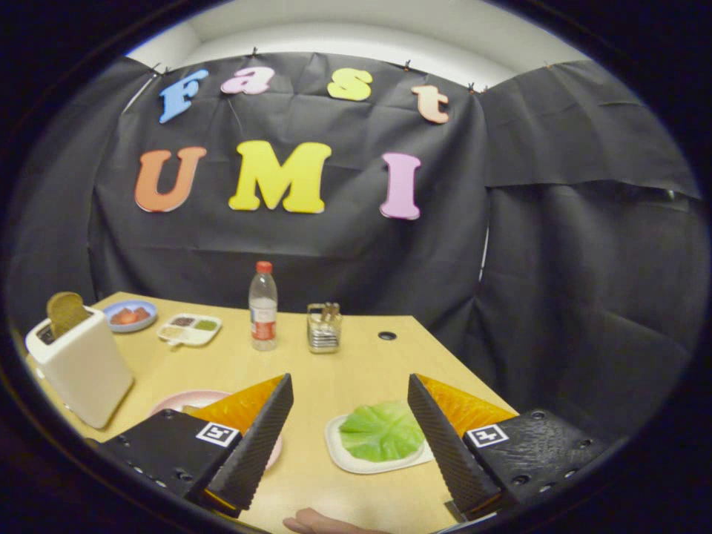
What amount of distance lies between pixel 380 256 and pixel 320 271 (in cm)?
24.1

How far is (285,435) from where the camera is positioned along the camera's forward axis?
25.3cm

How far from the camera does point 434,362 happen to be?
0.516 meters

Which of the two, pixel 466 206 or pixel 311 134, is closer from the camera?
pixel 311 134

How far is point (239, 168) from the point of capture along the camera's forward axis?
747 mm

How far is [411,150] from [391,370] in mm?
918

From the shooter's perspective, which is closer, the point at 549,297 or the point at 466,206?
the point at 549,297

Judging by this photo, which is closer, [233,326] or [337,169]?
[233,326]

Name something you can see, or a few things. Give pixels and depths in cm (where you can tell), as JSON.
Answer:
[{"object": "small metal holder", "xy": [324, 328], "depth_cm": 54.2}, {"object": "green leaf", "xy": [382, 432], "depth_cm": 27.3}, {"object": "white divided tray", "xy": [190, 329], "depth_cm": 49.1}, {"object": "red cap", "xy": [264, 267], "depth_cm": 48.3}, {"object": "white toaster", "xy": [81, 363]}, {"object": "wooden table", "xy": [354, 363], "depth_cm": 50.1}]

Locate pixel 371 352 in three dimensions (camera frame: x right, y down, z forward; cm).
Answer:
(3.7, 24.2, 55.4)

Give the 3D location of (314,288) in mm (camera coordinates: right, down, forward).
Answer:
(-158, 91, 891)

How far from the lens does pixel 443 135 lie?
0.858 metres

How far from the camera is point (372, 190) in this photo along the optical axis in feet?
2.851

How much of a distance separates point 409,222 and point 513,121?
2.598 ft

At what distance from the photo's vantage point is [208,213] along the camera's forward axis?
0.742m

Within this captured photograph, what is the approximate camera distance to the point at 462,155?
88.7cm

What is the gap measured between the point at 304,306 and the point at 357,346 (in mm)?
376

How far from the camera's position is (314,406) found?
13.26 inches
